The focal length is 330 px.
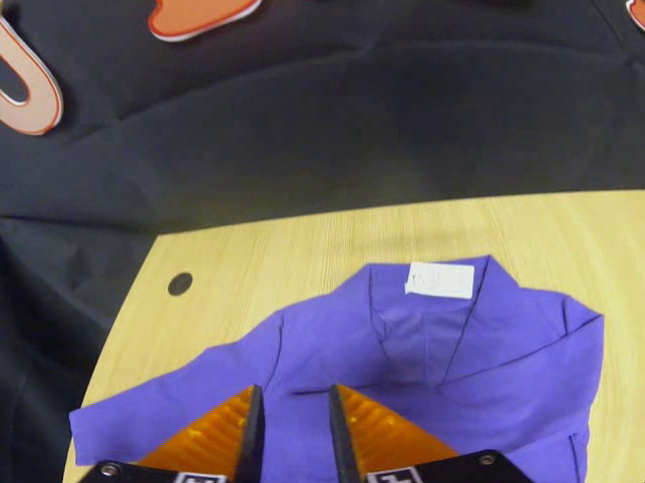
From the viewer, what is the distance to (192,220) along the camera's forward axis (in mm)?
579

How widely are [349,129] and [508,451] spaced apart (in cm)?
44.1

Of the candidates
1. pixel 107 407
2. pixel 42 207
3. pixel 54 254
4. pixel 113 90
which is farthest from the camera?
pixel 54 254

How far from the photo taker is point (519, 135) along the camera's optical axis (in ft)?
1.10

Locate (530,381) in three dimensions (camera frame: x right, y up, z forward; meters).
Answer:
(0.233, -0.165, 0.266)

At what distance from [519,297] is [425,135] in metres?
0.25

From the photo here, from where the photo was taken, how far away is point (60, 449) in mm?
556

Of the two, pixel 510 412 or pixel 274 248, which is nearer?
pixel 510 412

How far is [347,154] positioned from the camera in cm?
41.0

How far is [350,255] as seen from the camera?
1.580 feet

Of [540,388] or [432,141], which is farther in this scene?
[432,141]

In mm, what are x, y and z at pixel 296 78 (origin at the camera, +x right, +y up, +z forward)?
(-22, 193, 297)

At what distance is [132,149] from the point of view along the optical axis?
391 millimetres

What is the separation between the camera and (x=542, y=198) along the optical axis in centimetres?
45.0

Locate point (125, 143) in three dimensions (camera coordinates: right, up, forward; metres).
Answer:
(-0.273, 0.164, 0.379)

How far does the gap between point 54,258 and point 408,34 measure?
0.82m

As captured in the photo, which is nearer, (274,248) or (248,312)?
(248,312)

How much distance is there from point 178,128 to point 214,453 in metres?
0.40

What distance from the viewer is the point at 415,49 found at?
251mm

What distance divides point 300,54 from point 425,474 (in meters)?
0.35

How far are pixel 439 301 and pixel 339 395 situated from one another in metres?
0.29

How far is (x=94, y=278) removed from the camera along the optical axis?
62.8 centimetres

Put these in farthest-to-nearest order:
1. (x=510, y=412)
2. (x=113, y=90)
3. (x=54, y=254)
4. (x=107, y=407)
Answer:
(x=54, y=254), (x=107, y=407), (x=113, y=90), (x=510, y=412)
